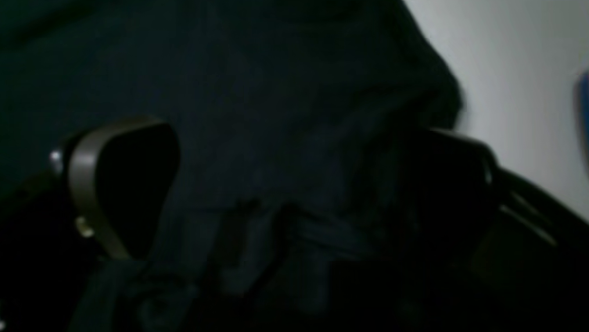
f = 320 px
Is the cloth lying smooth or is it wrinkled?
It is wrinkled, with creases near the bottom.
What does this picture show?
It is a dim, blurry close-up of dark, bluish-green fabric with the black fingers of a gripper on either side.
From the camera, how far is the T-shirt seen at <269, 79>? Use millimetres.
256
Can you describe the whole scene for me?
A very dark piece of cloth fills most of the view, lying on a pale grey surface that shows at the upper right. Two dark gripper fingers reach in from the left and right, and a bit of something blue is visible at the right edge. The lighting is low and everything looks soft and out of focus.
How much distance separates the camera from the point at <273, 100>? Use millimetres.
249
How far is the point at <283, 2> from me, looking through this camera? Use millimetres.
282
